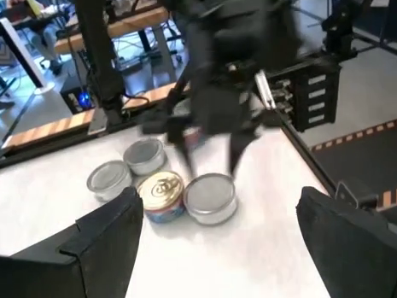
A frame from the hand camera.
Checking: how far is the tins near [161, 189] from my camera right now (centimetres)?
47.0 cm
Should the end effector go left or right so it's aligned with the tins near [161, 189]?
left
